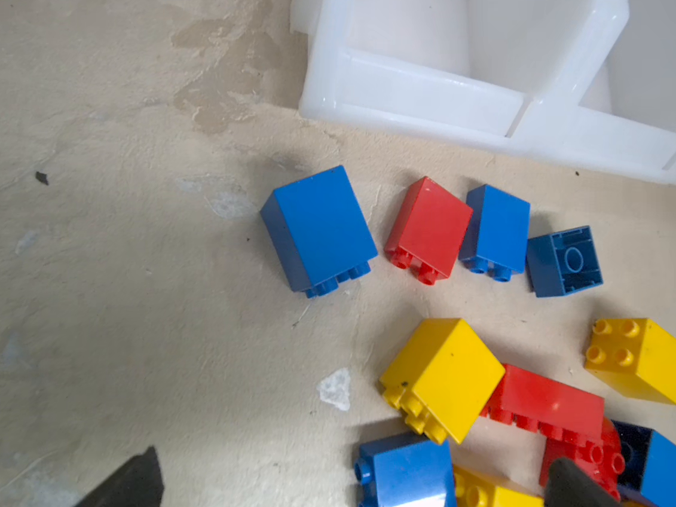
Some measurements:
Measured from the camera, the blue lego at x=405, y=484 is 17 cm away.
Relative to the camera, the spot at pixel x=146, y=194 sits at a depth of 17 cm.
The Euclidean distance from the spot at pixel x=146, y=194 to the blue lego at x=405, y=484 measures 16 cm.
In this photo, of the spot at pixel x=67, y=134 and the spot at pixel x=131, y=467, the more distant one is the spot at pixel x=67, y=134.
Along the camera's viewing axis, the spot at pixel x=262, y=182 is 19 cm out.
